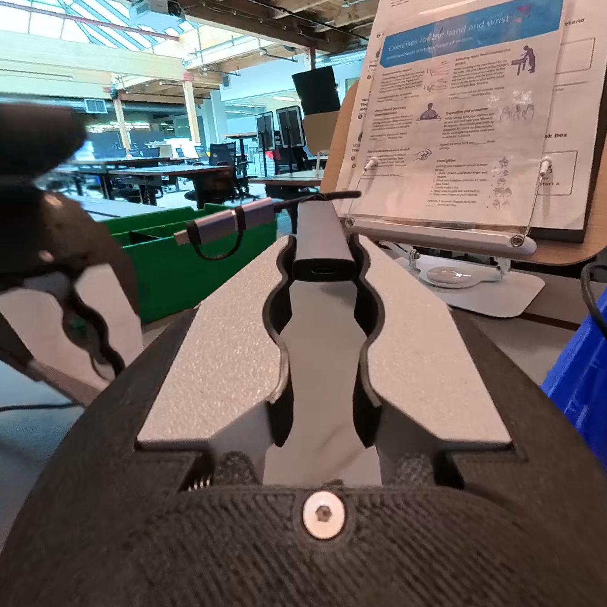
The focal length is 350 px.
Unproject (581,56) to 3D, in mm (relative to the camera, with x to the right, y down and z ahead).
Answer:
(281, -250, 315)

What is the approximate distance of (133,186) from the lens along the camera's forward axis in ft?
15.016

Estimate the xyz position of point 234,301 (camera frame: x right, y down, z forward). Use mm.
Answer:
(-18, -1, 97)

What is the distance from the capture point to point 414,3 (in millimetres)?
438

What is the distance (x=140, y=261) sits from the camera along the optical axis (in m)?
0.411

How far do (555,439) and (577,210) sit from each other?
1.126 feet

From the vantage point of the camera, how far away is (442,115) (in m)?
0.394

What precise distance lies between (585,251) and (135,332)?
382 mm

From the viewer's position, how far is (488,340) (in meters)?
0.083

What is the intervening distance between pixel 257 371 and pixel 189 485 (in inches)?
0.93

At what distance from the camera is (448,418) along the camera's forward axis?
68 millimetres

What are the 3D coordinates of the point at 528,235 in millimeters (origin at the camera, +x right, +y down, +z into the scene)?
(223, -68, 328)

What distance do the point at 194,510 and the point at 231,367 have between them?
2.9 cm

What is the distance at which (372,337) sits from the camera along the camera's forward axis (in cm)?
8.6

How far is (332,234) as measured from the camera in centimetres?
13.6

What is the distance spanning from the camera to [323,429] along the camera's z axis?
27.1 cm

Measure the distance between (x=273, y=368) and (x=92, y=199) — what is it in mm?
1792

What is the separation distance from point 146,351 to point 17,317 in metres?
0.169
